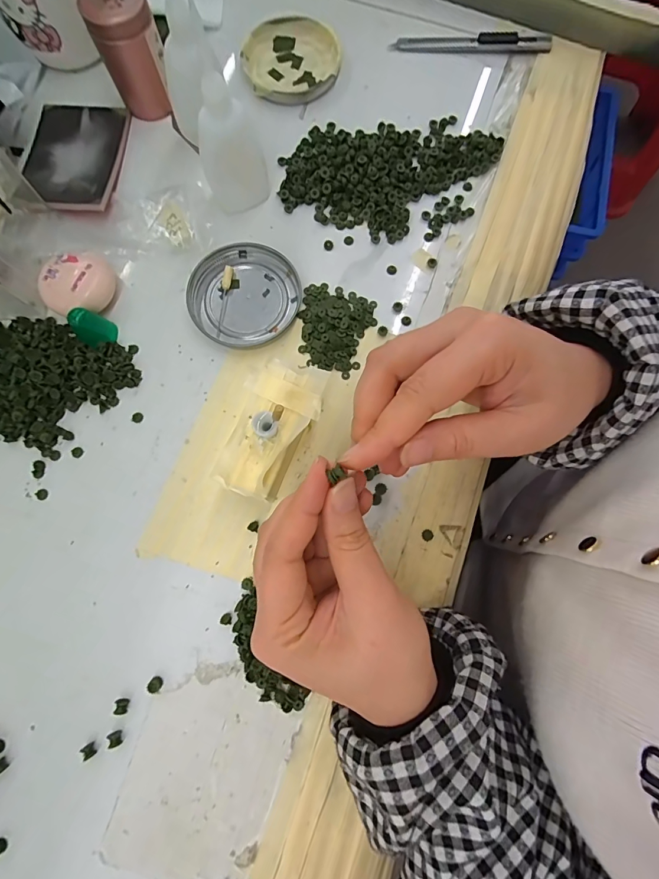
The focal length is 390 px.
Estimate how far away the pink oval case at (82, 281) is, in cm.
27.3
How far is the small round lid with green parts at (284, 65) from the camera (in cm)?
32.6
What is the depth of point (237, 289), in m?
0.279
